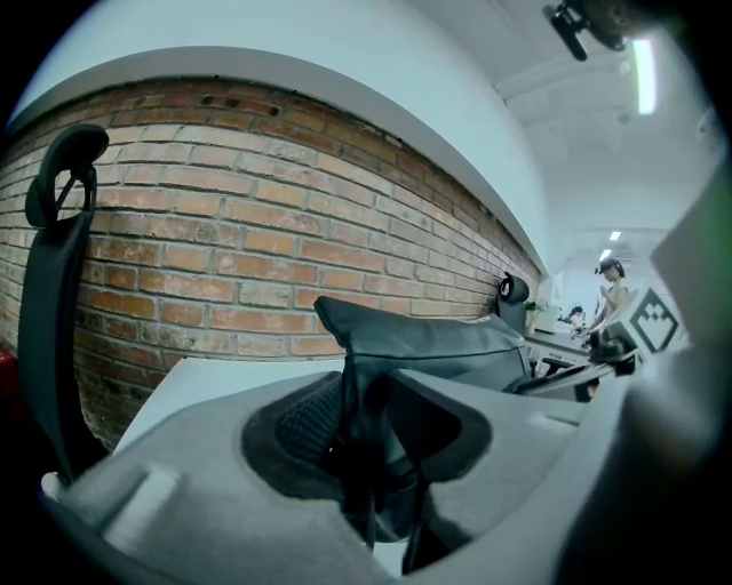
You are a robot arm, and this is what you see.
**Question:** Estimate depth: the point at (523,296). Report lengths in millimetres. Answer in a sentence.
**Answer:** The point at (523,296) has a depth from the camera of 850 millimetres.

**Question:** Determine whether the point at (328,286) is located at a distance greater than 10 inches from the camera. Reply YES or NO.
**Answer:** YES.

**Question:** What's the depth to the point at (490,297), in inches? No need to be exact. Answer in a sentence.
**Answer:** The camera sees the point at (490,297) at a depth of 34 inches.

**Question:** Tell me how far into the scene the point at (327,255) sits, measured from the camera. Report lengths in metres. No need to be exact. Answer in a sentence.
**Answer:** In this image, the depth of the point at (327,255) is roughly 0.41 metres.

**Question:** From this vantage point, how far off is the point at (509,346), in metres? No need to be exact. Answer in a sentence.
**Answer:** In camera coordinates, the point at (509,346) has a depth of 0.16 metres.

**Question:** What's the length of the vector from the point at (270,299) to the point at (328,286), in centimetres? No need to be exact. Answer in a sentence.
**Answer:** Measured point to point, the point at (270,299) and the point at (328,286) are 14 centimetres apart.

